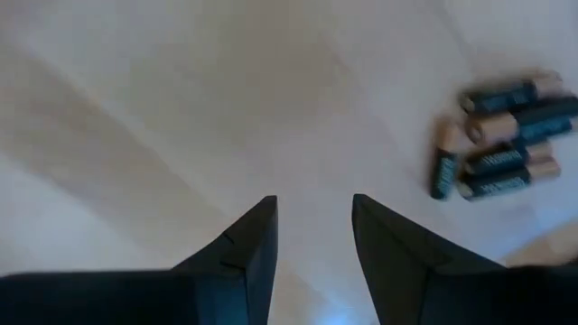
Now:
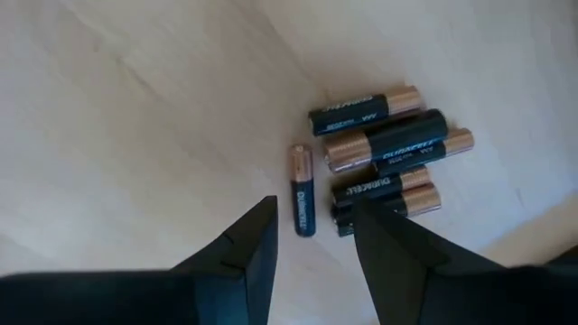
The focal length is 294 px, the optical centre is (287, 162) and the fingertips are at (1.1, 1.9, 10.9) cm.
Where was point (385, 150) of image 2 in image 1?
[523, 127]
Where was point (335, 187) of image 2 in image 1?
[471, 156]
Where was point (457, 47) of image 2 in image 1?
out of view
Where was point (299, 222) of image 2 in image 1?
[437, 187]
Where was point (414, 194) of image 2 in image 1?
[537, 166]
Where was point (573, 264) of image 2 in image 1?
out of view
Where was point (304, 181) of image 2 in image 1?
[449, 150]
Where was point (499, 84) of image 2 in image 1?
out of view
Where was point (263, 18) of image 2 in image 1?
[448, 13]
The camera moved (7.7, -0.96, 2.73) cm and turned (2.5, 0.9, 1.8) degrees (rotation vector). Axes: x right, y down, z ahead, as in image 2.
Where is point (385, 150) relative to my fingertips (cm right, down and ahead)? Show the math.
In image 1: (523, 127)
Lens distortion: small
Without the rotation = (523, 127) rotated by (-2.5, -0.9, -1.8) degrees = (513, 133)
Disparity in x = 513 - 385 = 128 px
Pixels from centre = 513 - 287 = 226 px
Depth = (focal length * move right - pixels from centre * move ahead) / disparity = (294 * 7.7 - 226 * 2.73) / 128 = (2263.8 - 616.98) / 128 = 1646.82 / 128 = 12.9 cm
Right of the camera = (x - centre x) * depth / focal length = (385 - 287) * 12.9 / 294 = 4.3 cm
Down from the camera = (y - centre y) * depth / focal length = (150 - 162) * 12.9 / 294 = -0.5 cm
From the fingertips = (right, down, depth) - fingertips = (4.3, -0.5, 12.9) - (1.1, 1.9, 10.9) = (3.2, -2.4, 2.0) cm
Would closing now pinch that exact spot? no
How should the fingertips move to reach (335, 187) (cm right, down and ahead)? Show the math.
In image 1: (471, 156)
Lens distortion: small
Without the rotation = (471, 156) rotated by (-2.5, -0.9, -1.8) degrees = (464, 163)
Disparity in x = 464 - 335 = 129 px
Pixels from centre = 464 - 287 = 177 px
Depth = (focal length * move right - pixels from centre * move ahead) / disparity = (294 * 7.7 - 177 * 2.73) / 129 = (2263.8 - 483.21) / 129 = 1780.59 / 129 = 13.8 cm
Right of the camera = (x - centre x) * depth / focal length = (335 - 287) * 13.8 / 294 = 2.3 cm
Down from the camera = (y - centre y) * depth / focal length = (187 - 162) * 13.8 / 294 = 1.2 cm
From the fingertips = (right, down, depth) - fingertips = (2.3, 1.2, 13.8) - (1.1, 1.9, 10.9) = (1.2, -0.7, 2.9) cm
Would closing now pinch that exact spot? no
